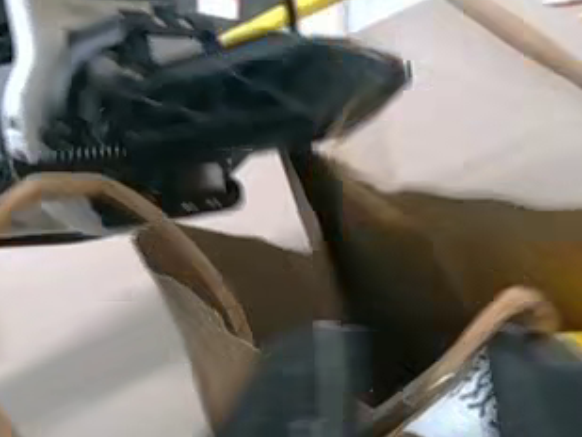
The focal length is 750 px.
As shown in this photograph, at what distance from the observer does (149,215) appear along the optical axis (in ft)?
0.71

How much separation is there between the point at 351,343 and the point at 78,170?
15.5 cm

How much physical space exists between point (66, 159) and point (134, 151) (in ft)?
0.08

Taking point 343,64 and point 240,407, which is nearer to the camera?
point 240,407

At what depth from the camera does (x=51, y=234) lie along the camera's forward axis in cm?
28.0

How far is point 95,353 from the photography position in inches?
15.38

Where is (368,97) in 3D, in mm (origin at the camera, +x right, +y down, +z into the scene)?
(18, -28, 177)

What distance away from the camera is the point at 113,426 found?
336mm

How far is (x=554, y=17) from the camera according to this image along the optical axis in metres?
0.59

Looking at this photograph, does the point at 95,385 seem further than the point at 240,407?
Yes

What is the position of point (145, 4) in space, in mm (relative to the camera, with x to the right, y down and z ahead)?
(-44, -64, 234)

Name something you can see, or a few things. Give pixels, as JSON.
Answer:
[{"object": "cord handle", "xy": [454, 356]}]

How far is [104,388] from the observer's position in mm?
363

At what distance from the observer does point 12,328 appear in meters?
0.43

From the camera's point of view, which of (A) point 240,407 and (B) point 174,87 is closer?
(A) point 240,407

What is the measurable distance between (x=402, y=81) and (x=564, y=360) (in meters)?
0.11

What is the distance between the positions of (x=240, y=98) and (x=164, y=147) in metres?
0.03

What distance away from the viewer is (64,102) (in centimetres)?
22.1
